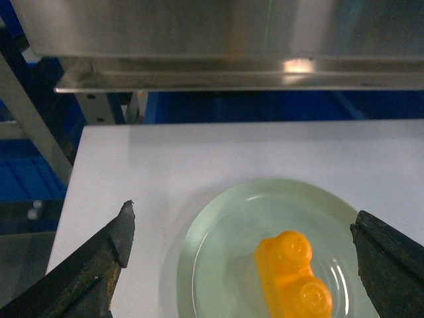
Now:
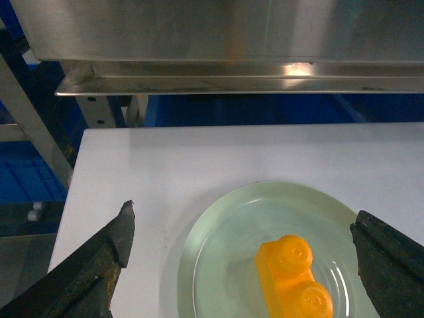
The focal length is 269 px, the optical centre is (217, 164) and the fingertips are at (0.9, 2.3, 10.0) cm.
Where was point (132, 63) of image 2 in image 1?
[132, 59]
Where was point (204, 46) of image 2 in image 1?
[204, 42]
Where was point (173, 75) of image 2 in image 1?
[172, 72]
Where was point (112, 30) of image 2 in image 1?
[112, 26]
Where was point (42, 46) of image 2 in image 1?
[40, 41]
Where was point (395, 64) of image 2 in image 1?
[396, 60]
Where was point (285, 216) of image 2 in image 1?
[285, 212]
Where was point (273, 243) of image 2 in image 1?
[273, 239]
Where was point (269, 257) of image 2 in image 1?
[268, 253]
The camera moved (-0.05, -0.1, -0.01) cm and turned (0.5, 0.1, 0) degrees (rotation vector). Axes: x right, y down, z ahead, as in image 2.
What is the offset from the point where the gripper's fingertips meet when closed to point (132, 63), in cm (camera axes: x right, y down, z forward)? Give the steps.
In image 1: (132, 59)
Lens distortion: small
With the camera's turn undone = (132, 59) rotated by (-0.5, -0.1, 0) degrees = (132, 62)
Disparity in y = 62 − 63 = -1 px, too small to triangulate
Depth by eye ≈ 24.7 cm
Right of the camera = (x − centre x) × depth ÷ focal length = (132 − 217) × 24.7 ÷ 269 = -7.8 cm
Down from the camera = (y − centre y) × depth ÷ focal length = (63 − 164) × 24.7 ÷ 269 = -9.3 cm
Offset = (right, down, depth) − fingertips = (-7.8, -9.3, 24.7) − (0.9, 2.3, 10.0) = (-8.7, -11.6, 14.7) cm
Is that point where the fingertips would close? no
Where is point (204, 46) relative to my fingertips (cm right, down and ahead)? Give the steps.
In image 1: (204, 42)
Lens distortion: small
With the camera's turn undone = (204, 42) rotated by (-0.5, -0.1, 0) degrees = (204, 45)
Disparity in y = 45 − 46 = -1 px, too small to triangulate
Depth by eye ≈ 21.1 cm
Right of the camera = (x − centre x) × depth ÷ focal length = (204 − 217) × 21.1 ÷ 269 = -1.0 cm
Down from the camera = (y − centre y) × depth ÷ focal length = (46 − 164) × 21.1 ÷ 269 = -9.3 cm
Offset = (right, down, depth) − fingertips = (-1.0, -9.3, 21.1) − (0.9, 2.3, 10.0) = (-1.9, -11.6, 11.1) cm
Is that point where the fingertips would close? no
